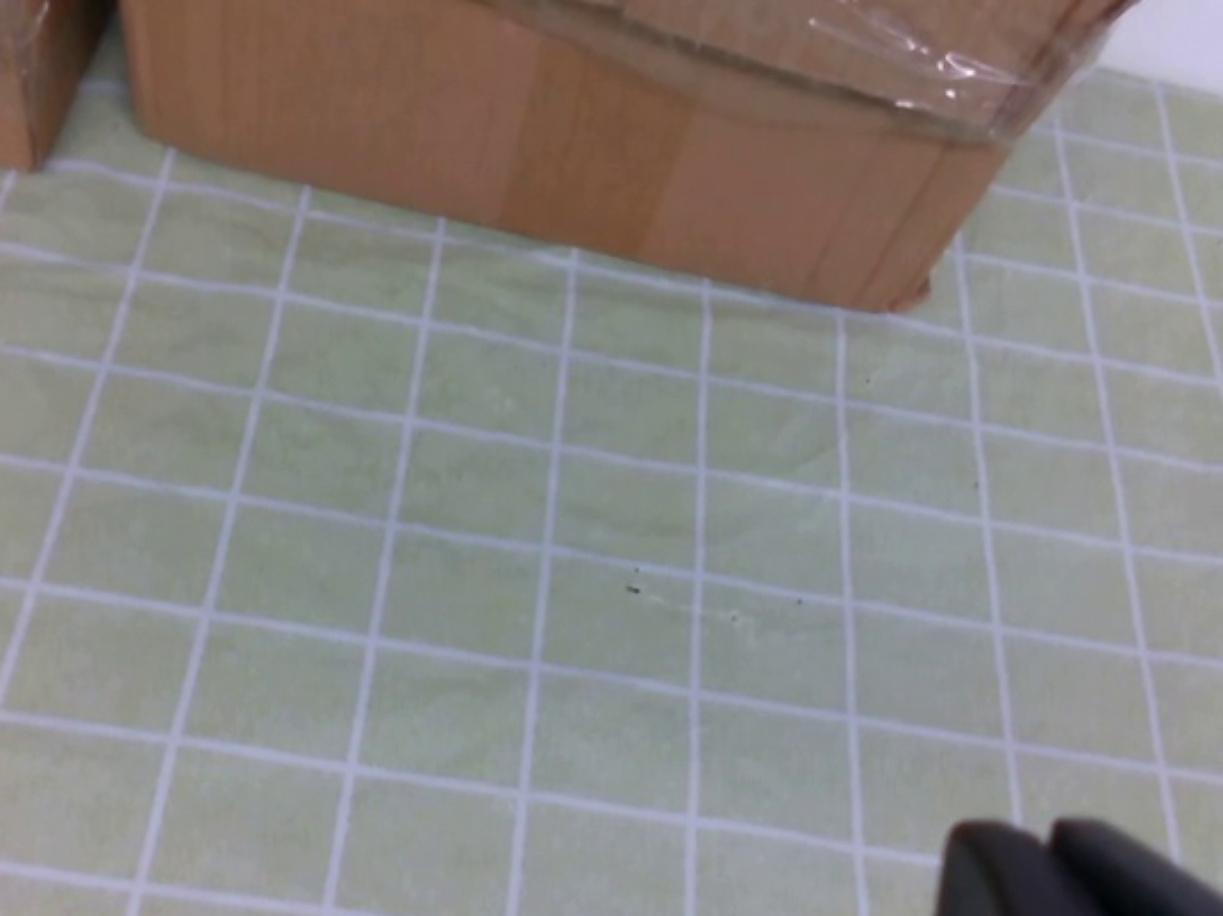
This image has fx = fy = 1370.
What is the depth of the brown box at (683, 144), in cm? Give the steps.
Real span ≈ 27.7 cm
Edge pixels: (173, 144), (1008, 144)
Span in pixels = 1008 - 173 = 835 px
Distance from the camera = focal length * real span / span in pixels = 1370 * 27.7 / 835 = 45.4 cm
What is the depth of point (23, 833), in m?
0.367
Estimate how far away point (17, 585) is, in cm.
40.1
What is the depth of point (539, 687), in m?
0.411
